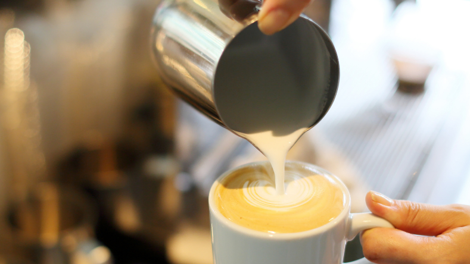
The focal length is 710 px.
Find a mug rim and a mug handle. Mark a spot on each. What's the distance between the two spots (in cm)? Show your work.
Mug rim: at (279, 234), depth ≈ 38.9 cm
Mug handle: at (361, 263), depth ≈ 44.5 cm
Gap across the image ≈ 6.1 cm
Depth gap = 44.5 − 38.9 = 5.6 cm
Straight-line distance = √(gap across the image² + depth gap²) = √(6.1² + 5.6²) = 8.3 cm
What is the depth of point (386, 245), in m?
0.407
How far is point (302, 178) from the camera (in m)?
0.449
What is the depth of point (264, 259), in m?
0.395
